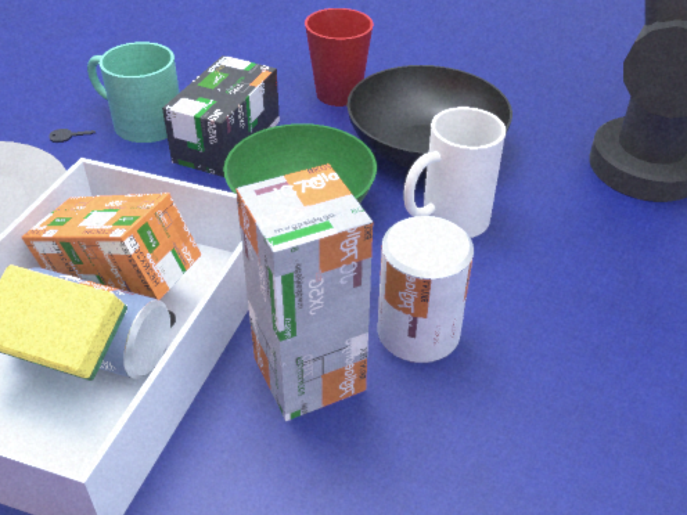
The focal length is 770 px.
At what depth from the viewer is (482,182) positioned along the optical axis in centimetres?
74.0

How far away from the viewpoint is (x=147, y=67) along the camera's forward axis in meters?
0.925

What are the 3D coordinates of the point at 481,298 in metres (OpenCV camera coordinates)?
(0.131, 0.039, 0.724)

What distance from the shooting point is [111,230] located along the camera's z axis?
2.074 ft

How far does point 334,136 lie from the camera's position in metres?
0.837

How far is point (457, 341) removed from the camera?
0.673m

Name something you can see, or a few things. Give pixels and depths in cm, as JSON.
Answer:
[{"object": "mug", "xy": [460, 169], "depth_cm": 72.7}, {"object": "can", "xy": [423, 288], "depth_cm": 60.1}, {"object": "sponge", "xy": [50, 321], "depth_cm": 58.8}]

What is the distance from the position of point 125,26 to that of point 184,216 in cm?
49.1

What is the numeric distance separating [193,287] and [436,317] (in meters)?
0.241

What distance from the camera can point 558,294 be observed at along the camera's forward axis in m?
0.728

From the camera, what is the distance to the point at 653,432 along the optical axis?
2.017ft

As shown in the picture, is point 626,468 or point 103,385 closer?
point 626,468

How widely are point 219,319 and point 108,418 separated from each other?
11.6cm

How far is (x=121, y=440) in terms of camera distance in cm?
53.5

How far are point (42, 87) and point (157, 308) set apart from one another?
49.7cm

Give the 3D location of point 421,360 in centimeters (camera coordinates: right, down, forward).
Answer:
(6.7, 8.8, 66.0)
